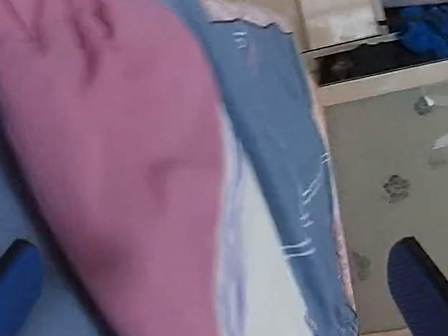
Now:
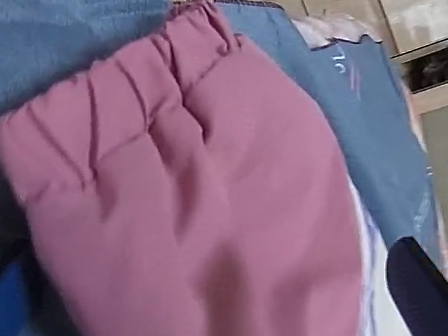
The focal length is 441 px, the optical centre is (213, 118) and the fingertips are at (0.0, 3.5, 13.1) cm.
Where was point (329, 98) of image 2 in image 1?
[222, 61]
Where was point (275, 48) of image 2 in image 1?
[175, 3]
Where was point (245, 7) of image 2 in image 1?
out of view
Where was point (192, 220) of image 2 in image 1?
[93, 84]
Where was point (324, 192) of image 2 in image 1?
[195, 108]
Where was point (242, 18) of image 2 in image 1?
out of view
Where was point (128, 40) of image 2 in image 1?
out of view
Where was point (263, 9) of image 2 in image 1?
out of view
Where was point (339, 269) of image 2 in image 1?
[199, 164]
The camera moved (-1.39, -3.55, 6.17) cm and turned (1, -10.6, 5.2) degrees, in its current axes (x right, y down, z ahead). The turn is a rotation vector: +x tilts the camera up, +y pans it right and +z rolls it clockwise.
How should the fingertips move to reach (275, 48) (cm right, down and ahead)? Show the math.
Same point in image 1: (175, 3)
Lens distortion: too large to triangulate
Depth: about 25.3 cm
Right of the camera = (x - centre x) * depth / focal length = (275 - 213) * 25.3 / 441 = 3.6 cm
Down from the camera = (y - centre y) * depth / focal length = (48 - 118) * 25.3 / 441 = -4.0 cm
From the fingertips = (right, down, depth) - fingertips = (3.6, -4.0, 25.3) - (0.0, 3.5, 13.1) = (3.6, -7.5, 12.2) cm
Between the fingers? no
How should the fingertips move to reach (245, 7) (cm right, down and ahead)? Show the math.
Same point in image 1: out of view, so can't triangulate
Depth: about 24.1 cm
Right of the camera = (x - centre x) * depth / focal length = (245 - 213) * 24.1 / 441 = 1.7 cm
Down from the camera = (y - centre y) * depth / focal length = (7 - 118) * 24.1 / 441 = -6.1 cm
From the fingertips = (right, down, depth) - fingertips = (1.7, -6.1, 24.1) - (0.0, 3.5, 13.1) = (1.7, -9.6, 11.0) cm
Between the fingers? no
